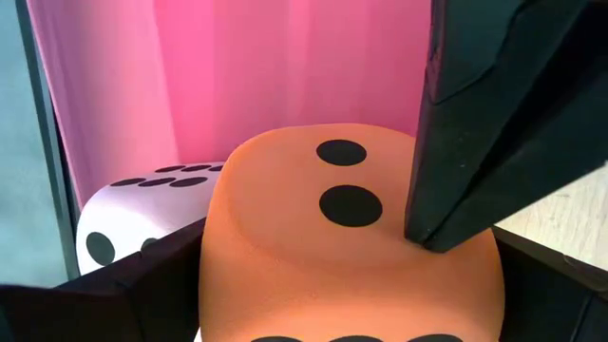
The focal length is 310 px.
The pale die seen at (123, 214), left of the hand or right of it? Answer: Left
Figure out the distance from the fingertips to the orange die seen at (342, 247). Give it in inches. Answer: Around 1.5 in
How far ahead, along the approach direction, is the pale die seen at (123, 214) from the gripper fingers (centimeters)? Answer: Around 2.0 cm
